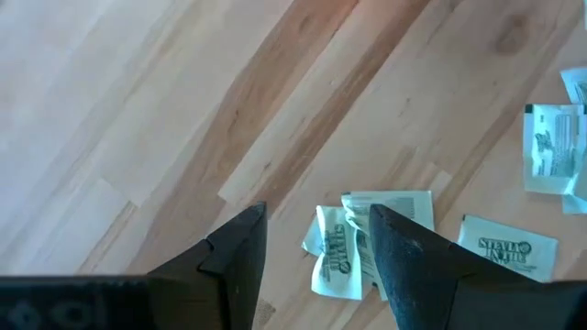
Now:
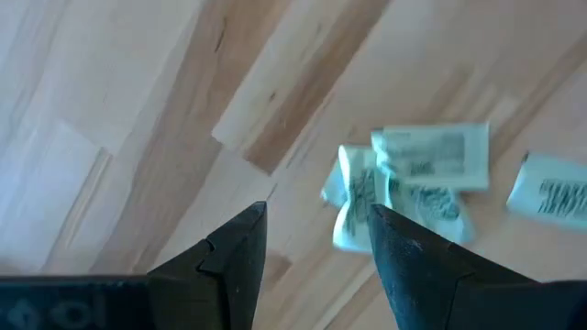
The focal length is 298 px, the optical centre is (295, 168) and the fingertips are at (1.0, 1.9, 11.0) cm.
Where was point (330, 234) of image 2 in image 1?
[309, 281]
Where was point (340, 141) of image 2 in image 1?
[317, 202]
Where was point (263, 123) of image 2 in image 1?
[259, 186]
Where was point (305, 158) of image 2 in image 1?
[291, 214]
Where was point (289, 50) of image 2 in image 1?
[282, 133]
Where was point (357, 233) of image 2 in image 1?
[331, 279]
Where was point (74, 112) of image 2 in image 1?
[115, 171]
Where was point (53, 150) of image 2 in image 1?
[90, 201]
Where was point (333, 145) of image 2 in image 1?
[312, 205]
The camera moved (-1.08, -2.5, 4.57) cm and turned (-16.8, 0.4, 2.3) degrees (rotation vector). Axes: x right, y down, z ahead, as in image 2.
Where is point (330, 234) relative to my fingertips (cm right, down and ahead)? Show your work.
In image 1: (309, 281)
Lens distortion: small
Corrected for the turn = (309, 281) rotated by (16.8, -0.4, -2.3) degrees = (309, 188)
Shift in y = 188 - 234 = -46 px
Pixels from centre = 188 - 168 = 20 px
Depth = (focal length · move down - pixels from centre · move ahead) / shift = (298 · (-2.5) - 20 · 4.57) / (-46) = (-745 - 91.4) / (-46) = -836.4 / (-46) = 18.2 cm
Right of the camera = (x - centre x) · depth / focal length = (330 - 295) · 18.2 / 298 = 2.1 cm
Down from the camera = (y - centre y) · depth / focal length = (234 - 168) · 18.2 / 298 = 4.0 cm
Offset = (right, down, depth) - fingertips = (2.1, 4.0, 18.2) - (1.0, 1.9, 11.0) = (1.1, 2.1, 7.2) cm
Between the fingers? no
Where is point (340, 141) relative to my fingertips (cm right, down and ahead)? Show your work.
In image 1: (317, 202)
Lens distortion: small
Corrected for the turn = (317, 202) rotated by (16.8, -0.4, -2.3) degrees = (315, 113)
Shift in y = 113 - 141 = -28 px
Pixels from centre = 113 - 168 = -55 px
Depth = (focal length · move down - pixels from centre · move ahead) / shift = (298 · (-2.5) - (-55) · 4.57) / (-28) = (-745 - (-251.35)) / (-28) = -493.65 / (-28) = 17.6 cm
Right of the camera = (x - centre x) · depth / focal length = (340 - 295) · 17.6 / 298 = 2.7 cm
Down from the camera = (y - centre y) · depth / focal length = (141 - 168) · 17.6 / 298 = -1.6 cm
Offset = (right, down, depth) - fingertips = (2.7, -1.6, 17.6) - (1.0, 1.9, 11.0) = (1.7, -3.5, 6.6) cm
Between the fingers? no
